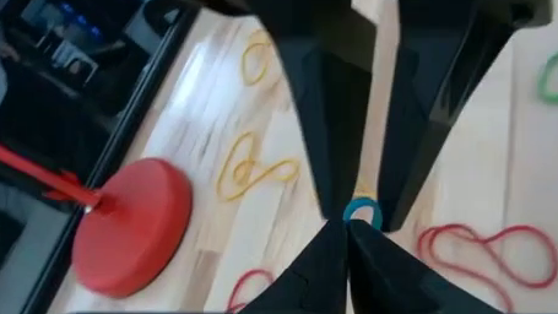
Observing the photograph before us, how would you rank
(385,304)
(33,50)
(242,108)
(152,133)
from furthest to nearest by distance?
(33,50)
(152,133)
(242,108)
(385,304)

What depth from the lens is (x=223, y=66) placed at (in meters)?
0.51

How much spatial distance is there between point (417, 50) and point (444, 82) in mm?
11

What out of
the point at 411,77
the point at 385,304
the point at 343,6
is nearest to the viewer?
the point at 385,304

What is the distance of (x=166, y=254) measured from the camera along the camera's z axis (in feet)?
1.24

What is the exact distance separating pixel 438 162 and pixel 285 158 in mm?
141

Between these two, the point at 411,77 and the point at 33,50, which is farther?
the point at 33,50

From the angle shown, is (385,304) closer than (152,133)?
Yes

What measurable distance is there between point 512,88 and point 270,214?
212 millimetres

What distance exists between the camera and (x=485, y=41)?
0.11m

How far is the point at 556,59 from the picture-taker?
265 mm

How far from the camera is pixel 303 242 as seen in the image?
0.31m

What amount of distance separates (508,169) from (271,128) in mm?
222

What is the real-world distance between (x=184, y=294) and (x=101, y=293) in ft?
0.31

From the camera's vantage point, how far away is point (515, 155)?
248 mm

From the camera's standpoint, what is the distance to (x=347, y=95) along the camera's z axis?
0.13 meters

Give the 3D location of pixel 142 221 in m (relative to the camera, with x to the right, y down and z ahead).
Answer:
(-0.130, 0.062, 0.391)

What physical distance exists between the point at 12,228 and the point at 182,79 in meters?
2.61

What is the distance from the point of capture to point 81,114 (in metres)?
1.71

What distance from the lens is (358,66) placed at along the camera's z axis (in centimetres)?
13.6

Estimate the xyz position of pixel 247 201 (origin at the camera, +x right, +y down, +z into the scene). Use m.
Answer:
(-0.028, 0.041, 0.365)

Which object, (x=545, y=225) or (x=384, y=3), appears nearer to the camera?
(x=545, y=225)

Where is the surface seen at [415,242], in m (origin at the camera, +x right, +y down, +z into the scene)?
(0.091, 0.057, 0.258)
